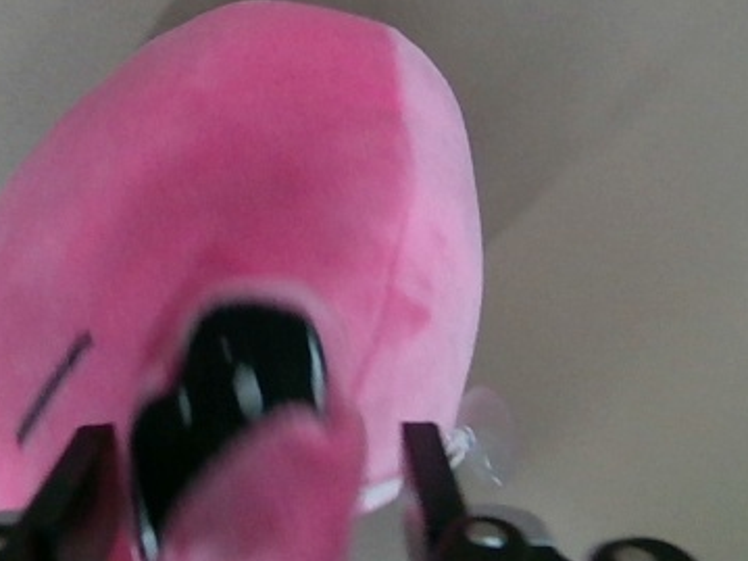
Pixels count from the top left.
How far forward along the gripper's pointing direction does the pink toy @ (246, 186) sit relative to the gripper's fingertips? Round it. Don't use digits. Two centimetres
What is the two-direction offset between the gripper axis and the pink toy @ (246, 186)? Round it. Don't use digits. Zero centimetres left; five centimetres up
